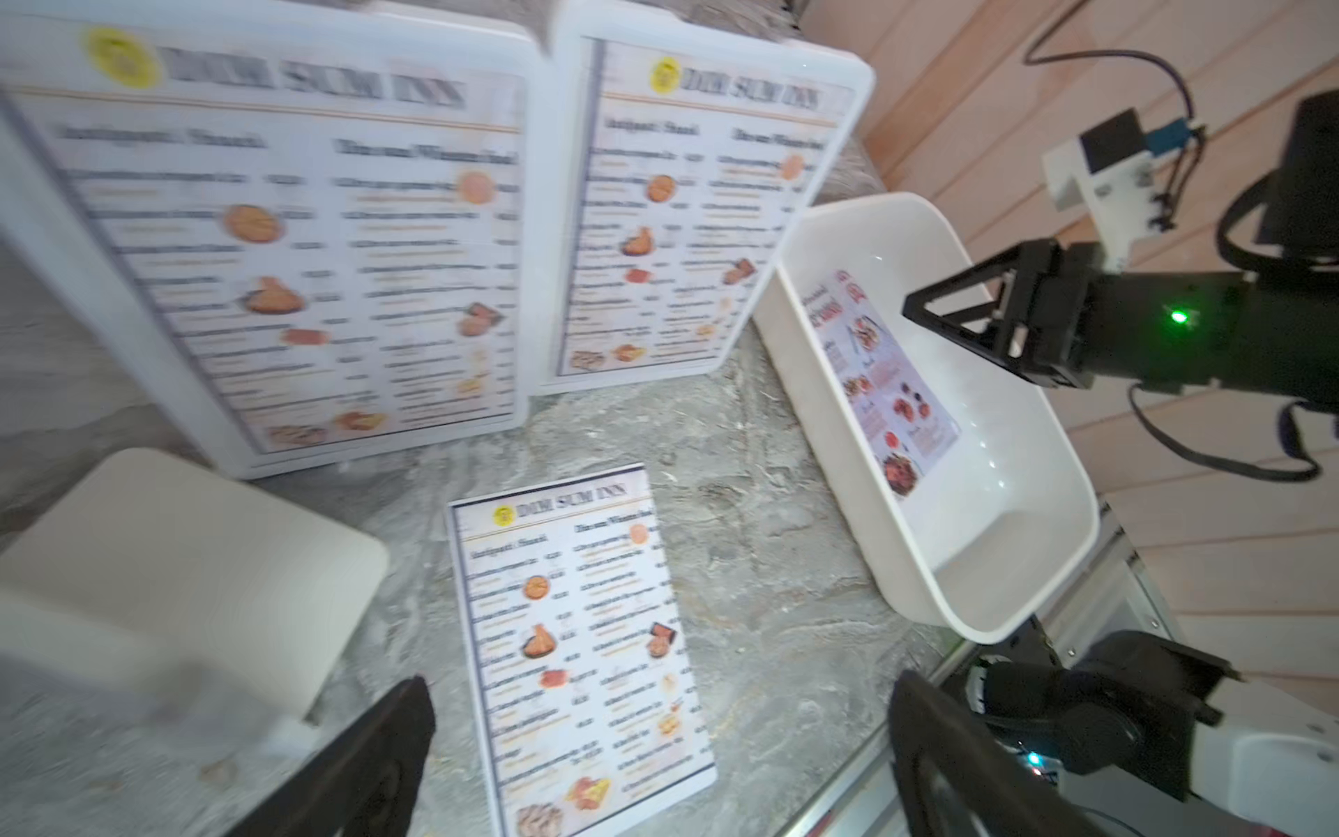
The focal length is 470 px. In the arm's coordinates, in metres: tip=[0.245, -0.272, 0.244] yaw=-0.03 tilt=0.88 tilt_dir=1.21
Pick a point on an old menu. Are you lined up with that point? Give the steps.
Old menu: pixel (593, 730)
Where the gripper would land if lowered vertically: (528, 639)
Error right in the image ≈ 0.045 m
Error up in the image ≈ -0.051 m
Image right, in the arm's axes = (cos(yaw), sin(yaw)) = (cos(-0.03), sin(-0.03)) = (1.000, -0.030)
Image up, in the arm's axes = (-sin(yaw), cos(yaw)) = (0.030, 1.000)
Move = error right × image right + error up × image up = 0.045 × (1.000, -0.030) + (-0.051) × (0.030, 1.000) = (0.043, -0.052) m
Target = tip + move = (0.245, -0.272) + (0.043, -0.052) = (0.288, -0.324) m
Distance to move = √(0.043² + (-0.052)²) = 0.067 m
Lined up (within 0.02 m)? 0.067 ≥ 0.02, so no
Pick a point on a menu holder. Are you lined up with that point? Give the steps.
Menu holder: pixel (272, 201)
Where the gripper would land if lowered vertically: (528, 639)
Error right in the image ≈ -0.117 m
Error up in the image ≈ 0.142 m
Image right, in the arm's axes = (cos(yaw), sin(yaw)) = (cos(-0.03), sin(-0.03)) = (1.000, -0.030)
Image up, in the arm's axes = (-sin(yaw), cos(yaw)) = (0.030, 1.000)
Move = error right × image right + error up × image up = -0.117 × (1.000, -0.030) + 0.142 × (0.030, 1.000) = (-0.113, 0.146) m
Target = tip + move = (0.245, -0.272) + (-0.113, 0.146) = (0.132, -0.126) m
Distance to move = √((-0.113)² + 0.146²) = 0.185 m
Lined up (within 0.02 m)? 0.185 ≥ 0.02, so no
